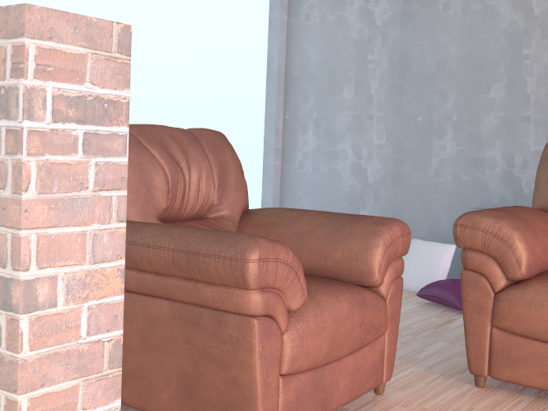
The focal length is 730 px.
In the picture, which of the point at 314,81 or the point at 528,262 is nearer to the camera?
the point at 528,262

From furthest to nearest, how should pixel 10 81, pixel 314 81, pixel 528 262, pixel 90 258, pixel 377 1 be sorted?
1. pixel 314 81
2. pixel 377 1
3. pixel 528 262
4. pixel 90 258
5. pixel 10 81

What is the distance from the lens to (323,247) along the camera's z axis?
255 centimetres

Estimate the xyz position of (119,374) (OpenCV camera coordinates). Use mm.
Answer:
(-262, 286, 1261)

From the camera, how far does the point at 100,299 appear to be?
1215 mm

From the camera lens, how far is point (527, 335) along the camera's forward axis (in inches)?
100

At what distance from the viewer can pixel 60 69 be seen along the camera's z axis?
1.11m

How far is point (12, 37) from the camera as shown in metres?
1.08

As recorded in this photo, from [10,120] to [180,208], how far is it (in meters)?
1.53

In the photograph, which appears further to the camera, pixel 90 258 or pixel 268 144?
pixel 268 144

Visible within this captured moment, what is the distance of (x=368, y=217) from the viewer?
2.60m

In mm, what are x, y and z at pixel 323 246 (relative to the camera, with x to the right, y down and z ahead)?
(173, 143, 2547)

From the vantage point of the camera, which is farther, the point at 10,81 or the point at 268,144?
the point at 268,144

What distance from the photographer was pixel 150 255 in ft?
6.75

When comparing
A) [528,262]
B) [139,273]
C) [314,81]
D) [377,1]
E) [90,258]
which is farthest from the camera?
[314,81]

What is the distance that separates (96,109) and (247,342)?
0.94m

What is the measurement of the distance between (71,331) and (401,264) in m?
1.60

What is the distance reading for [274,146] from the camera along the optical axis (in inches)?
207

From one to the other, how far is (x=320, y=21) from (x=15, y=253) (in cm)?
426

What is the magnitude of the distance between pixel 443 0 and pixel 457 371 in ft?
8.38

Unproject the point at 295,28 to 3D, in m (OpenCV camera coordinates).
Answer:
(0.15, -1.27, 5.20)

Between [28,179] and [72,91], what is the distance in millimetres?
154

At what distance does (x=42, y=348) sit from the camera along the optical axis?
113 centimetres
